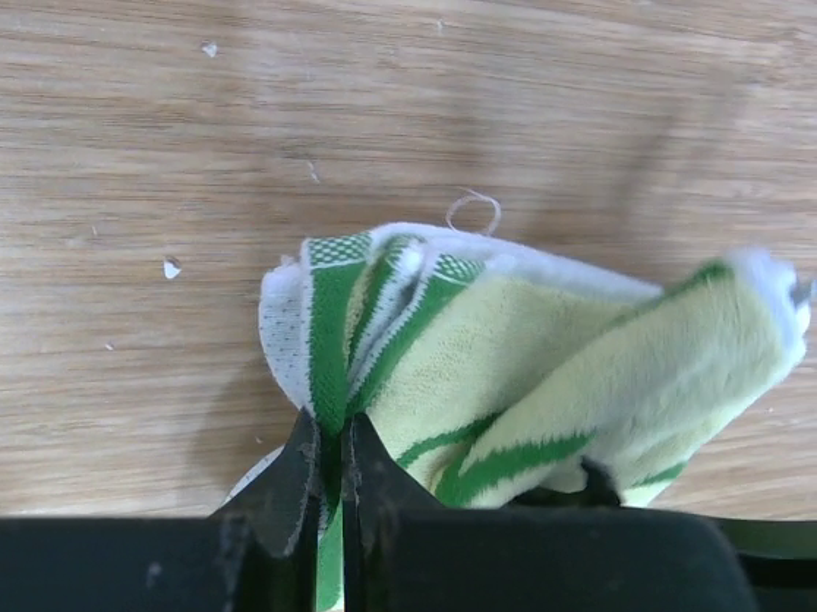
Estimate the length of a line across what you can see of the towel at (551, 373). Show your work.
True size ~ 13.9 cm
Edges: (263, 352), (765, 389)
Apparent size = sqrt((765 - 263)**2 + (389 - 352)**2) = 503 px
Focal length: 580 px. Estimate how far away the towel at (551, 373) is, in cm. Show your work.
Distance from the camera = focal length * true size / apparent size = 580 * 13.9 / 503 = 16.0 cm
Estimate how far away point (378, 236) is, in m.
0.13
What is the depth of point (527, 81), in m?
0.16
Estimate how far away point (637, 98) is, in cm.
16.8
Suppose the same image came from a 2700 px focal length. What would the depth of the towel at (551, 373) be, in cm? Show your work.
Distance from the camera = focal length * true size / apparent size = 2700 * 13.9 / 503 = 74.6 cm
